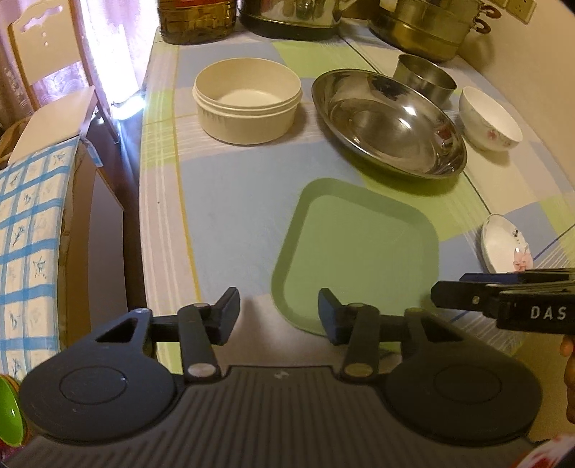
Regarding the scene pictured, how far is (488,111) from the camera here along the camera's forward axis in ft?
1.062

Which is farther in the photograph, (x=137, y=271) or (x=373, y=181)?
(x=137, y=271)

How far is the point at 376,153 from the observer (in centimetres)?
28.6

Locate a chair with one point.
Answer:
[47,72]

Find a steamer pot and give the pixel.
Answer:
(427, 25)

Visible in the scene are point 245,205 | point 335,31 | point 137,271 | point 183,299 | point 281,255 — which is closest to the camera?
point 183,299

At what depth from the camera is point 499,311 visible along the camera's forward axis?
117 millimetres

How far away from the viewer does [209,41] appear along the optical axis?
1.330 feet

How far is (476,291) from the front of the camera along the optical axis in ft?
0.482

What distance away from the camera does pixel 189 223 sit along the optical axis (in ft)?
0.725

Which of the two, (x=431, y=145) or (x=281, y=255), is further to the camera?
(x=431, y=145)

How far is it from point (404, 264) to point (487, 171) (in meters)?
0.249

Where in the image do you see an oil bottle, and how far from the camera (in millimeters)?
(197, 18), 347 millimeters

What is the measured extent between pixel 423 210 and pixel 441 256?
0.179 feet

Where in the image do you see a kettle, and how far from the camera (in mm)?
(291, 18), 394 mm

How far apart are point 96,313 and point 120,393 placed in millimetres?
781

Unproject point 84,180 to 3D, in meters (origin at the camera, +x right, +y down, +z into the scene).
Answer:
(-0.633, -0.153, 0.683)

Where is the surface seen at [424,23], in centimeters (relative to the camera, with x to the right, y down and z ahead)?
(31.5, -45.0, 39.5)

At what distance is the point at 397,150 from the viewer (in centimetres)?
29.4

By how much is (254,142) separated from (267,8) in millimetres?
345

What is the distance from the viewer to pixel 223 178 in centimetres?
24.9

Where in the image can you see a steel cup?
(424, 77)

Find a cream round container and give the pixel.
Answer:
[248, 100]
